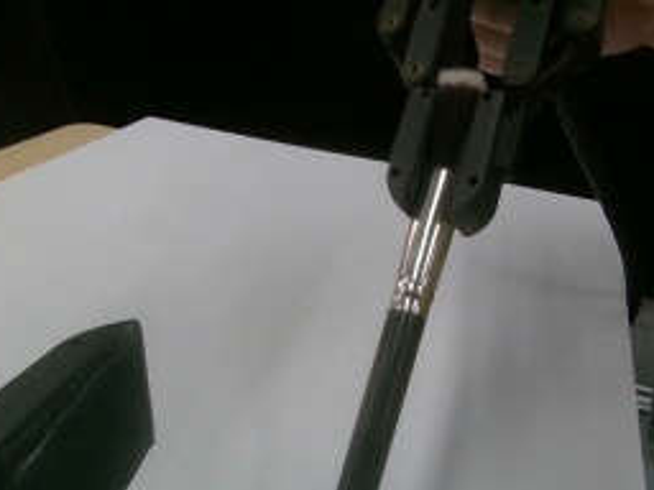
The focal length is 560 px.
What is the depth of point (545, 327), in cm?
34.4
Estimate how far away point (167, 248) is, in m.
0.389
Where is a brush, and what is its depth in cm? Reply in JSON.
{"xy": [461, 82], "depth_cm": 16.5}
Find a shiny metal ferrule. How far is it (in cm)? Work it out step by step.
Position in the image: (430, 233)
Edges: (407, 310), (449, 171)
Span in the image = √((449 - 407)² + (310 - 171)²) = 145 px
Physical span ≈ 4.5 cm
Depth = focal length · physical span / span in the image = 560 · 4.5 / 145 = 17.4 cm
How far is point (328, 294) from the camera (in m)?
0.358
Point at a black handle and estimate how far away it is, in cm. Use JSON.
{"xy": [399, 338], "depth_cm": 16.1}
